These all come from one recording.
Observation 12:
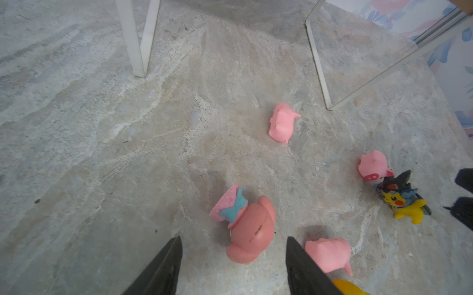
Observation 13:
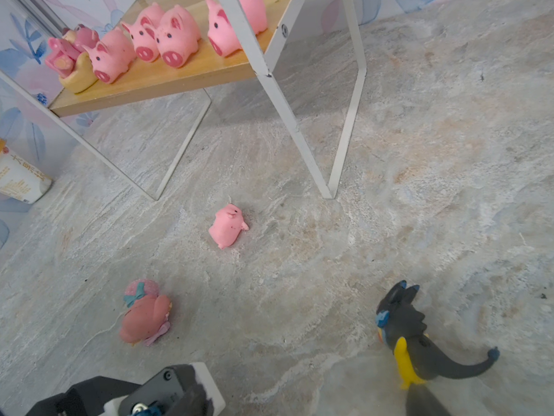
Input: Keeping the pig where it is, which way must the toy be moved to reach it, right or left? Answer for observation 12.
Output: right
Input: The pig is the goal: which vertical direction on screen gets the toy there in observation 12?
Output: down
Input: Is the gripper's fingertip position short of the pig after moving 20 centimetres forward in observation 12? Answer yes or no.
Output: no
